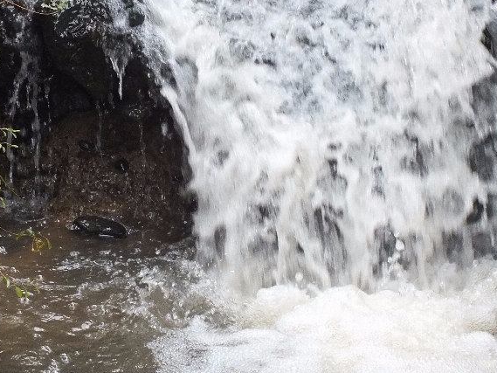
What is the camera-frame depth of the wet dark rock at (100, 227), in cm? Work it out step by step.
Edges: (73, 222), (127, 231)
Real span across the line of sight ≈ 26.6 cm
Apparent span = √((127 − 73)² + (231 − 222)²) = 55 px
Focal length ≈ 720 px
Depth = focal length × real span ÷ apparent span = 720 × 26.6 ÷ 55 = 348.2 cm
